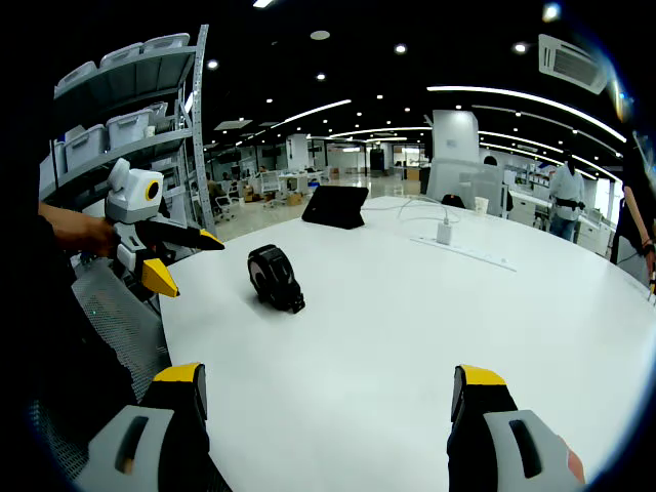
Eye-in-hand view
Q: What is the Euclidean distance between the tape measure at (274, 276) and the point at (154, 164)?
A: Approximately 200.3 centimetres.
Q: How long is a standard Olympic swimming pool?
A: A standard Olympic swimming pool is 50 metres long.
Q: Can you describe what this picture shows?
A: A wide-angle view across a white table with a few items on it, gripper fingers at the edges, storage shelves on the left and a large open office behind.
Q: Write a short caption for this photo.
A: Robot grippers at a white office table
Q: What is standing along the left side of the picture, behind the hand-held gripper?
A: It is a grey metal shelving unit holding plastic storage bins.
